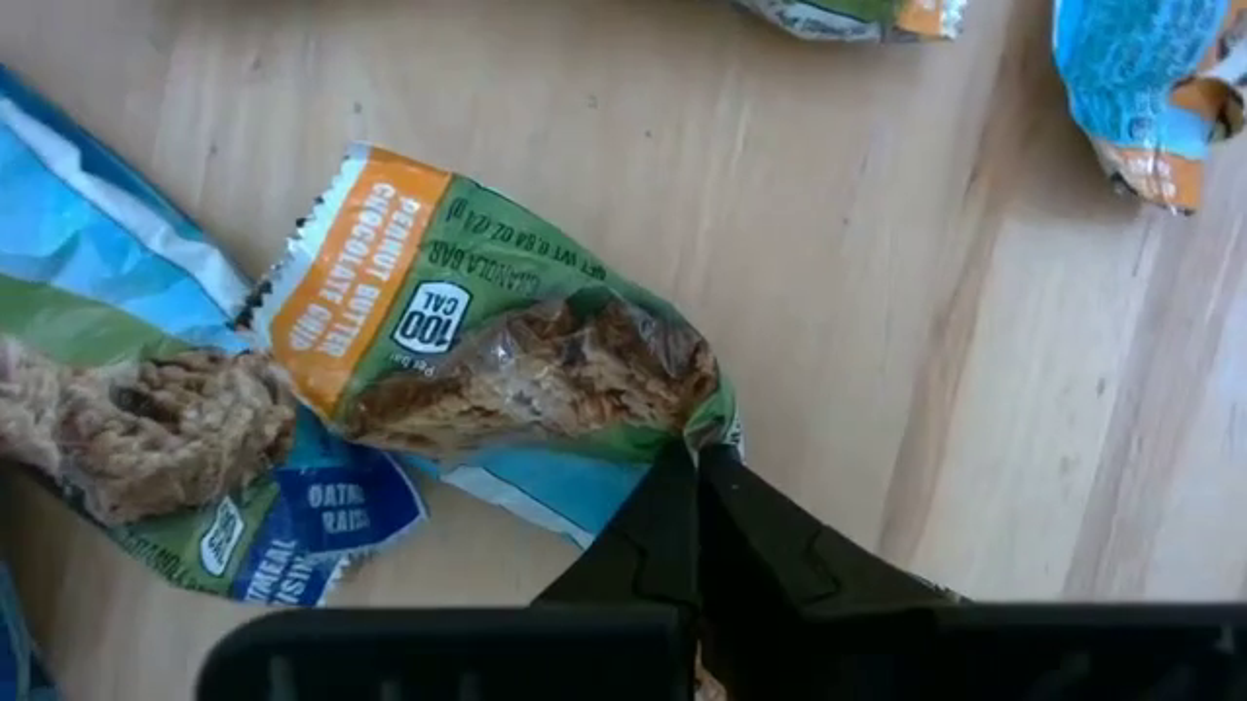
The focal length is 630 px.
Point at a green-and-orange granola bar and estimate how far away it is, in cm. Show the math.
Location: (511, 367)
Edges: (299, 231), (648, 465)
Apparent size = √((648 - 299)² + (465 - 231)²) = 420 px
True size ≈ 5.9 cm
Depth = focal length · true size / apparent size = 630 · 5.9 / 420 = 8.8 cm
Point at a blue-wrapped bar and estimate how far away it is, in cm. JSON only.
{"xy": [117, 390], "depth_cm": 8.4}
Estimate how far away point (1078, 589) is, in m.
0.135
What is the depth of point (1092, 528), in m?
0.134
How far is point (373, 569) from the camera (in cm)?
10.7
